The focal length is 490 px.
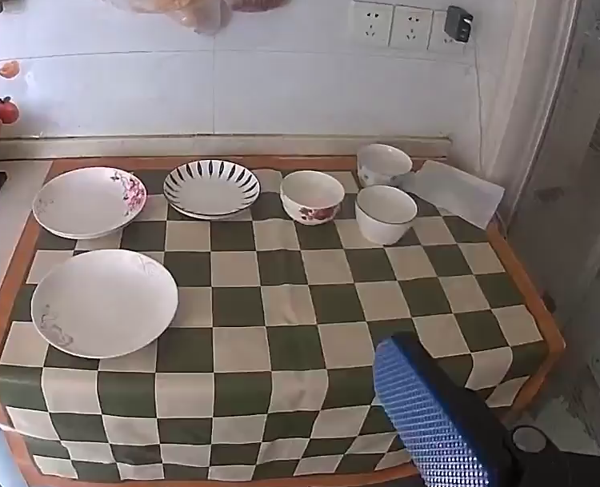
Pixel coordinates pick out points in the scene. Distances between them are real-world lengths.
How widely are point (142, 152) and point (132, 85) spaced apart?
14.8 centimetres

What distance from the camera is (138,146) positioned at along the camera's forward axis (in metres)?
0.96

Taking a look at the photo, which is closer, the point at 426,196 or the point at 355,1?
the point at 355,1

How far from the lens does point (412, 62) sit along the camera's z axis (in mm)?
964

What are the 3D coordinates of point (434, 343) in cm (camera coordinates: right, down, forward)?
(20.3, 14.8, 70.2)

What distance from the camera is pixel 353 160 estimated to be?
41.45 inches

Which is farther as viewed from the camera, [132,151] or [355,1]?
[132,151]

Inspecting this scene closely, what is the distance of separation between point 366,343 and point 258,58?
22.08 inches

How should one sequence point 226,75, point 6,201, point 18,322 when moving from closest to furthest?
1. point 18,322
2. point 6,201
3. point 226,75

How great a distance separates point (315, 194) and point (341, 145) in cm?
21.6

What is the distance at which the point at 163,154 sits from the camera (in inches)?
38.54

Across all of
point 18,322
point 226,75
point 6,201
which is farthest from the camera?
point 226,75

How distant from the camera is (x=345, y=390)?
64.4cm

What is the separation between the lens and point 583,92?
781 millimetres

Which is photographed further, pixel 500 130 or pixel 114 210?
pixel 500 130

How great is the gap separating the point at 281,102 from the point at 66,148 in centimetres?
45.9

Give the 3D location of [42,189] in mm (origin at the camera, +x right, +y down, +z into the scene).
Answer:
(-462, -94, 799)

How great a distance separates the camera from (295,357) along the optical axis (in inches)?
25.70

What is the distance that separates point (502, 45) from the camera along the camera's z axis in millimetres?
907

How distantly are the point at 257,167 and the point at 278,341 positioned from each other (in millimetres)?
433

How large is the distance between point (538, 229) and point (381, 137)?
1.330ft

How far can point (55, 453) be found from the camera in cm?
65.1

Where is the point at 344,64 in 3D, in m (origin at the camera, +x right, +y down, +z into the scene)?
(0.100, -0.351, 0.939)
